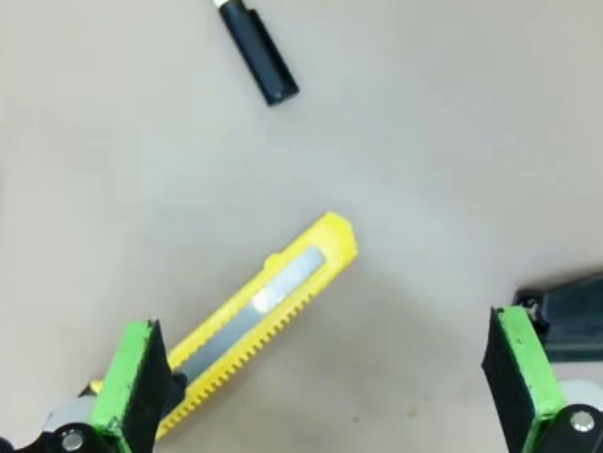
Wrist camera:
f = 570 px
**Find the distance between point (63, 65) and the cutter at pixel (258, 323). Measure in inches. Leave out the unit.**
6

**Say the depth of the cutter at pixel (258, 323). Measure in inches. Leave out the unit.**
10

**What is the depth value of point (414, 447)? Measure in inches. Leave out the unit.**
10

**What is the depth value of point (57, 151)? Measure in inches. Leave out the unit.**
9

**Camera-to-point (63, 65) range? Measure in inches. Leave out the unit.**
9

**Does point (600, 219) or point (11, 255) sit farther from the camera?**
point (600, 219)

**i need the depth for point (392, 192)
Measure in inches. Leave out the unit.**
10

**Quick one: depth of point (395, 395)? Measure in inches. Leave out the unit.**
10

